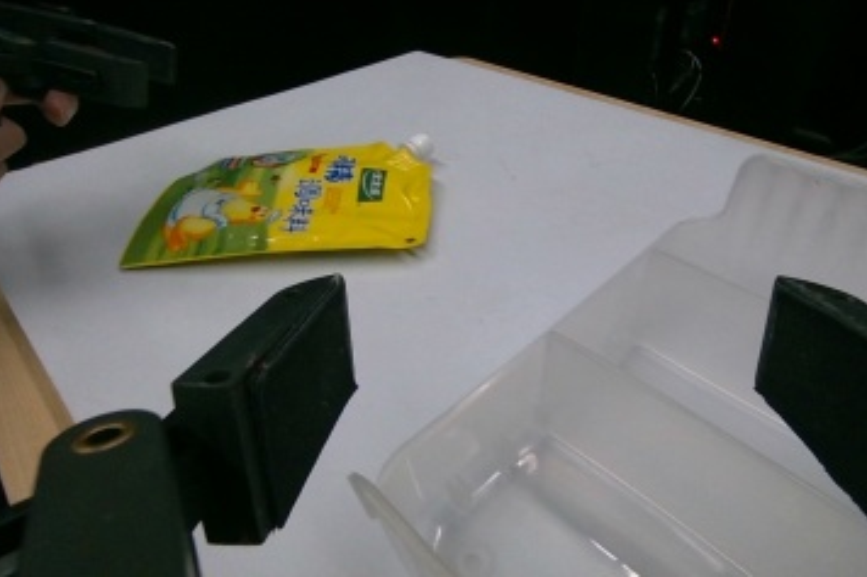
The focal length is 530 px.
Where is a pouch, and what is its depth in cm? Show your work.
Pixel: (286, 200)
Endpoints: (148, 213), (432, 193)
Size in the image = sqrt((432 - 148)^2 + (213 - 193)^2) = 285 px
Actual size: about 20.3 cm
Depth = focal length * actual size / size in the image = 530 * 20.3 / 285 = 37.8 cm
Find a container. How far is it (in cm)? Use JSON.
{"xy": [675, 419], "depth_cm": 17.3}
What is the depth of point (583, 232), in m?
0.362
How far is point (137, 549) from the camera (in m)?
0.045
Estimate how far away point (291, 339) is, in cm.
7.4
